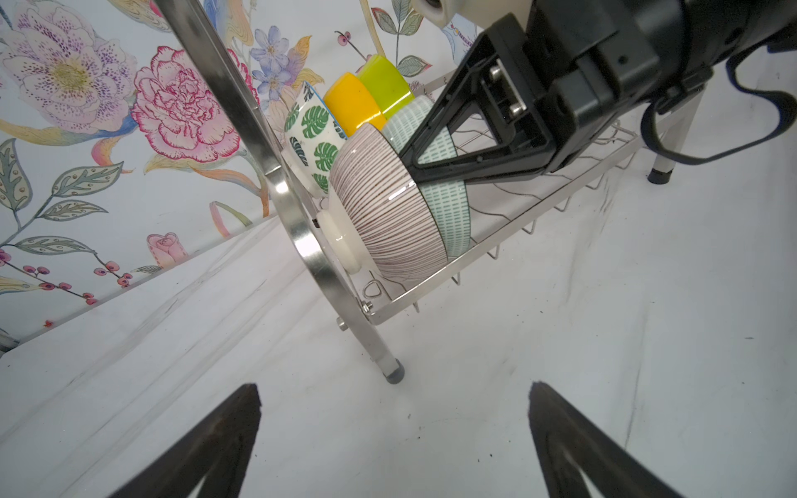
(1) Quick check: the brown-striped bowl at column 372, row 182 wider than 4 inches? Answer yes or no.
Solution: No
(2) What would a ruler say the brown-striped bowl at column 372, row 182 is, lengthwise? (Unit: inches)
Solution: 3.7 inches
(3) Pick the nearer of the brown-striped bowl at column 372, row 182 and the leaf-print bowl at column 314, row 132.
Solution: The brown-striped bowl
